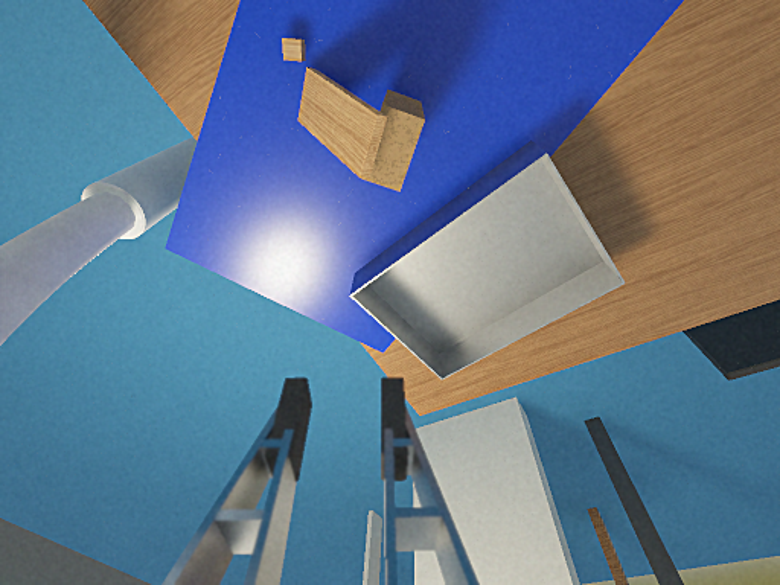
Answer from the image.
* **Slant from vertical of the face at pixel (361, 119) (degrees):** 36
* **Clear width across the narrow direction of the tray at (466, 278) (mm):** 231
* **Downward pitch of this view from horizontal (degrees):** 55
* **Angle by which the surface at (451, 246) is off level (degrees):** 0
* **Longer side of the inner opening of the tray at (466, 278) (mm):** 319
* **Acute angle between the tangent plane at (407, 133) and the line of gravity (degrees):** 90
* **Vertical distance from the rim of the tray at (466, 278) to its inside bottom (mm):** 64
